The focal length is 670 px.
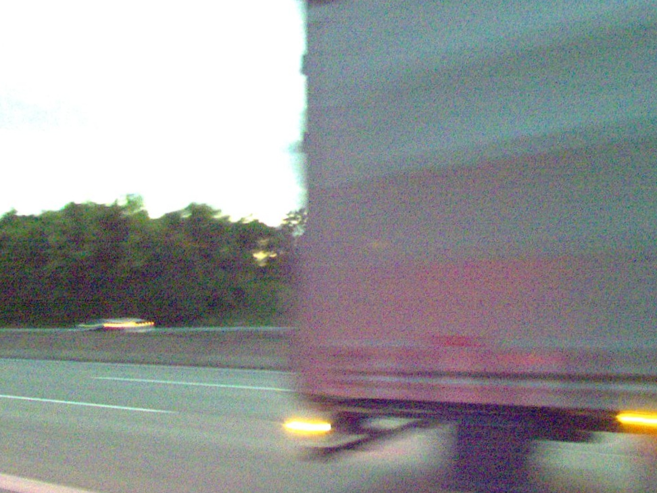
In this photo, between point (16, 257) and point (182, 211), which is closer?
point (16, 257)

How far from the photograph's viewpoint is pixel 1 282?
239 ft

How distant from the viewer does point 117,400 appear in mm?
11599

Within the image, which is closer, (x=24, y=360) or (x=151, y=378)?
(x=151, y=378)

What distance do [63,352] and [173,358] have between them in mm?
5346

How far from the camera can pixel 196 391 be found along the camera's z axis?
13065mm

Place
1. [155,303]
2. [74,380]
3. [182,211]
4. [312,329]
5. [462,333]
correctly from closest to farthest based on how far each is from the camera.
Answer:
[462,333] → [312,329] → [74,380] → [155,303] → [182,211]

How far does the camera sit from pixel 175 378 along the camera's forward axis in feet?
53.5

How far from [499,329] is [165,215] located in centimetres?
7744

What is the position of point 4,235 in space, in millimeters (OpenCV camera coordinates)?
(-37051, -1196, 76846)

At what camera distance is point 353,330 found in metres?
4.91

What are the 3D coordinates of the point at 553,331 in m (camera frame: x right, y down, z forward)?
(1.38, 0.51, 4.13)

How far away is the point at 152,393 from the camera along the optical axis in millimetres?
12737

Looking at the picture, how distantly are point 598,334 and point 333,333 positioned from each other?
1.85m

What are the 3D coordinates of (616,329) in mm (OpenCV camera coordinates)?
(1690, 470, 3955)

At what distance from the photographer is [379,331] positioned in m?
4.79

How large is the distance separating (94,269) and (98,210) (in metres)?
6.86

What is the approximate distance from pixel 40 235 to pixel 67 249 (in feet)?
17.1

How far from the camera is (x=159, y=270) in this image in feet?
233

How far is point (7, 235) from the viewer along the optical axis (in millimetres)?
77186

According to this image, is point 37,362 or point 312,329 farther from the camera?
point 37,362

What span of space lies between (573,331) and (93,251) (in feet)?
230

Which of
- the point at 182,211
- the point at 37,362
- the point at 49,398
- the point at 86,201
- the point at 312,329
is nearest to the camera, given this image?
the point at 312,329
